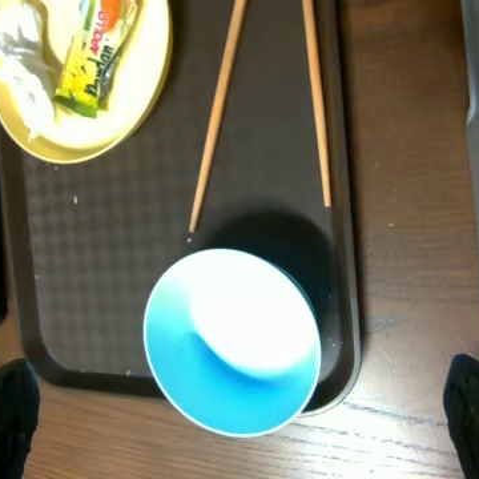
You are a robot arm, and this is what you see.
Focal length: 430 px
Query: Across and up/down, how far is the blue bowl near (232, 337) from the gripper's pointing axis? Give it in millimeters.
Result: Left by 2 mm; down by 125 mm
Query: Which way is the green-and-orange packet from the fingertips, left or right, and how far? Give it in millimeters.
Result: Left by 119 mm
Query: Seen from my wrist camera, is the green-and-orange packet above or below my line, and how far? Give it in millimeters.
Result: Up by 43 mm
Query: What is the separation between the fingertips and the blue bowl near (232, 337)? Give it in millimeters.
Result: Approximately 222 mm
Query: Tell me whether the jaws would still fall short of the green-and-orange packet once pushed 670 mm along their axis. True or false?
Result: False
